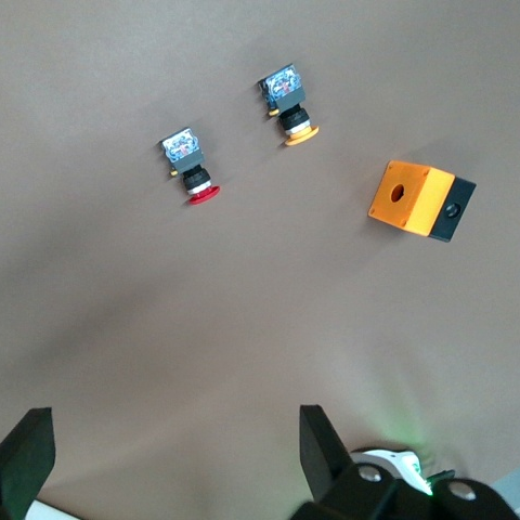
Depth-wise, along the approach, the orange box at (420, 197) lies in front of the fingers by 298 mm.
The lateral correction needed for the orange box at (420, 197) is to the right.
